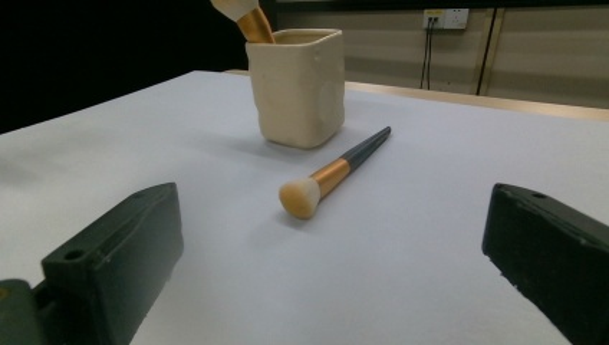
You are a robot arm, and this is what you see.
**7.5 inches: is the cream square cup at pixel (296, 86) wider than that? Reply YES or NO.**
NO

